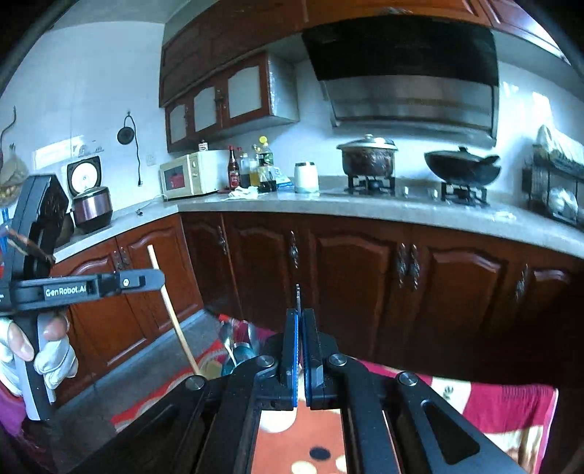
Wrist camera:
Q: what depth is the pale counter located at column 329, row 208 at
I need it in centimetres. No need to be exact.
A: 70 centimetres
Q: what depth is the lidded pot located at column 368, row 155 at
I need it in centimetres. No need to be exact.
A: 73 centimetres
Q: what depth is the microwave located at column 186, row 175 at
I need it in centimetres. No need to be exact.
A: 129 centimetres
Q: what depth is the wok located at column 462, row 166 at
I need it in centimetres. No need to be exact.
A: 55 centimetres
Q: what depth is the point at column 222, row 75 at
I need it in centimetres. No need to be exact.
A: 98 centimetres
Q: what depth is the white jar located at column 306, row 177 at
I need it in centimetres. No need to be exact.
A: 89 centimetres
